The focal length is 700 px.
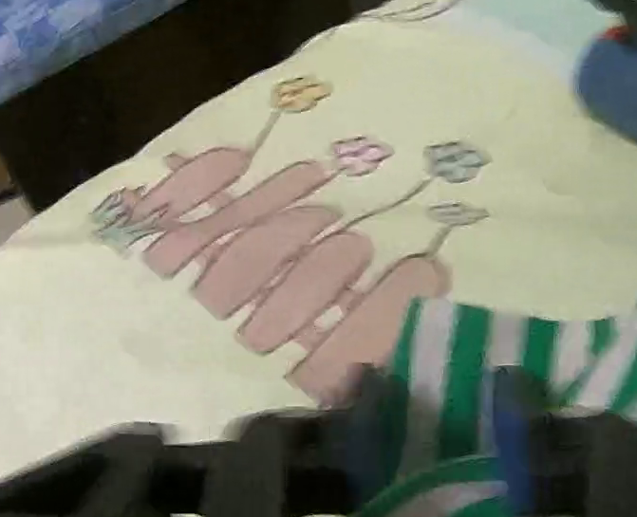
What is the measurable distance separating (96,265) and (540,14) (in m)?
0.186

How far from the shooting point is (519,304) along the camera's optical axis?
180mm

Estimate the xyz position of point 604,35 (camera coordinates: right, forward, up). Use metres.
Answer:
(0.087, 0.196, 0.069)

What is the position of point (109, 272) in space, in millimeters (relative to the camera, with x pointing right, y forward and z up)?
(-63, 205, -5)

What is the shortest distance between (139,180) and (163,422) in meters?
0.087

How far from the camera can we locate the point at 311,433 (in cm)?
9.8

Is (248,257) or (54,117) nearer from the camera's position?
(248,257)

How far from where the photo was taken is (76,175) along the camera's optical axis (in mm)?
474

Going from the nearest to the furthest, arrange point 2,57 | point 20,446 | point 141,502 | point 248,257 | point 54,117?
point 141,502 → point 20,446 → point 248,257 → point 2,57 → point 54,117

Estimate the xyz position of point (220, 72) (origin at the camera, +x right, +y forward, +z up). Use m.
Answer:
(-0.076, 0.513, 0.138)

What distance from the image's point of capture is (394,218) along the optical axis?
7.96 inches

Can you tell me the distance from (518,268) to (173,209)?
106 mm

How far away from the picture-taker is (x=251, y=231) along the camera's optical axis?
20.6cm

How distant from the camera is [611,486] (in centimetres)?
7.2

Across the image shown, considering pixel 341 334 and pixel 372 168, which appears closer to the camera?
pixel 341 334

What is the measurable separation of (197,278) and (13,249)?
7.0 centimetres

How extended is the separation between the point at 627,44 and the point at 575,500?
0.495ft

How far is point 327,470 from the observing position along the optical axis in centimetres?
9.0

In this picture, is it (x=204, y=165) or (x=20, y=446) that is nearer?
(x=20, y=446)

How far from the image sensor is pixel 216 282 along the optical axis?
198mm

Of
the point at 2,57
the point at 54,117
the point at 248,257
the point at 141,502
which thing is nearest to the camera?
the point at 141,502

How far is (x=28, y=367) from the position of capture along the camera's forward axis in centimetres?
18.9

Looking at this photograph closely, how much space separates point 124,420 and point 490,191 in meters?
0.122
